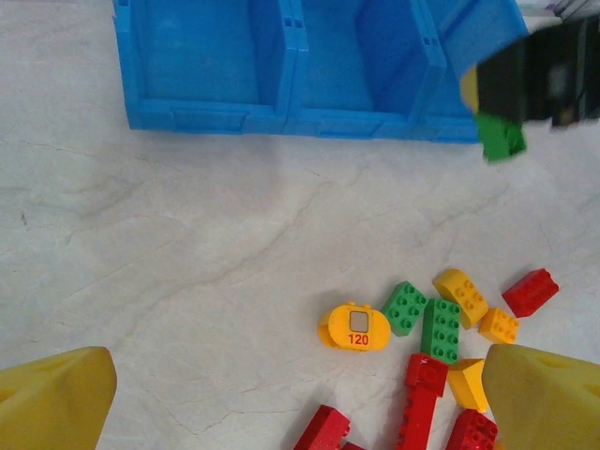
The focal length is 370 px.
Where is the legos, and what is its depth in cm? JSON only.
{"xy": [441, 328], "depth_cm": 38.0}
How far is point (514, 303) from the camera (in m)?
0.425
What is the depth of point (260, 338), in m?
0.347
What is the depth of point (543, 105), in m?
0.247
